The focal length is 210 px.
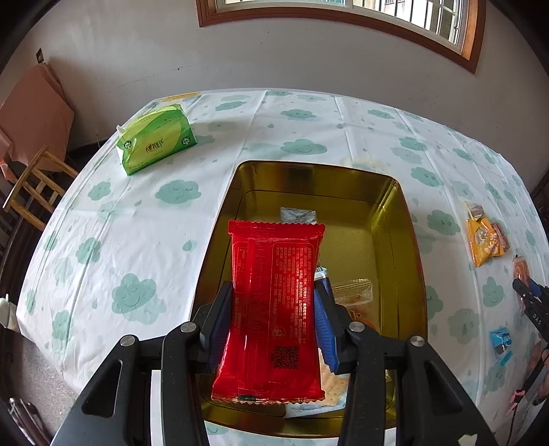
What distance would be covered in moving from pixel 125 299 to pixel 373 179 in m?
0.303

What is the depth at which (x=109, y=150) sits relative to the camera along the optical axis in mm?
355

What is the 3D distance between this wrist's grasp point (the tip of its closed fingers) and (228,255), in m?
0.090

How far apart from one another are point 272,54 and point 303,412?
4.126ft

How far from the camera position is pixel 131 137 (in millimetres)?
264

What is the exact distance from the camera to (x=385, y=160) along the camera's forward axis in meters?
0.290

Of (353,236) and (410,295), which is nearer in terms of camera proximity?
(410,295)

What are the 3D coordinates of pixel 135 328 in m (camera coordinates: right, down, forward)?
(-0.143, 0.098, 0.169)

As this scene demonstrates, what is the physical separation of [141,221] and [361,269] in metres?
0.270

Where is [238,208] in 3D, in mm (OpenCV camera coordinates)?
(-38, -27, 228)

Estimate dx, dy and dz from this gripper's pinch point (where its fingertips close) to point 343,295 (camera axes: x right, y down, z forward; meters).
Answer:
(0.061, 0.019, 0.039)

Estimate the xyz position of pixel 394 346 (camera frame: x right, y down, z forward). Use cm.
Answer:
(4.9, 4.6, 6.6)

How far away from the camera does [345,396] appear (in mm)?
112

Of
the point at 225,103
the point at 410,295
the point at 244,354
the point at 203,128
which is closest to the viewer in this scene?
the point at 244,354

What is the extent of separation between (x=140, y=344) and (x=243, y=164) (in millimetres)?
188

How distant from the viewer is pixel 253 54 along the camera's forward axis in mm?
808

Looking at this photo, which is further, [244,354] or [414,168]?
[414,168]

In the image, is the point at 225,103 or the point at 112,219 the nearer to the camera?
the point at 112,219

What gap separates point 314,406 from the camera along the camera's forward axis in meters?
0.113

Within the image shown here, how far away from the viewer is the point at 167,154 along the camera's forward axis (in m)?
0.303

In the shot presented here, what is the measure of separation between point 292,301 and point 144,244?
0.201 m

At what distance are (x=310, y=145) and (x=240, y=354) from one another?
0.981ft

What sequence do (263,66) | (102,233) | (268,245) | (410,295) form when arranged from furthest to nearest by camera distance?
(263,66) > (102,233) > (410,295) > (268,245)

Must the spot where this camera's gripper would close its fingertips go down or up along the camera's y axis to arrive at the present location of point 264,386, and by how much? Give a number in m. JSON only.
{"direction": "down", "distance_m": 0.044}

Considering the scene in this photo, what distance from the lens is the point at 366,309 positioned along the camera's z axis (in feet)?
0.522

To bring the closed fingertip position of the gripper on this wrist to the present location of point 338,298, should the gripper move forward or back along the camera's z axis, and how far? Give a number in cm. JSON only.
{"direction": "forward", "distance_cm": 3.8}

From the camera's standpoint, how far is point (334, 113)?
372mm
